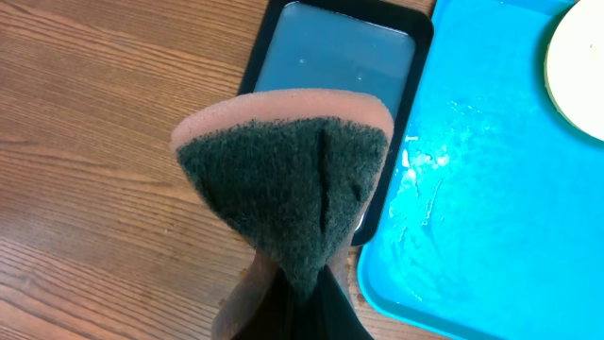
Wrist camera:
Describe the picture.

A gripper holds a bent dark green and pink sponge over a wooden surface with a black-rimmed tray, a wet bright blue tray and part of a pale round dish.

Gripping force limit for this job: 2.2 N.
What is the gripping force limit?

2.2 N

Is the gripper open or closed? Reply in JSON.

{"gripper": "closed"}

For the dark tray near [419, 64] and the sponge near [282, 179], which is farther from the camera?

dark tray

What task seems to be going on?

Something seems to be getting wiped or washed with a sponge.

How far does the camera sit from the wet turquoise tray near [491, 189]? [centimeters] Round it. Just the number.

35

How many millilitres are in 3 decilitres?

300 millilitres

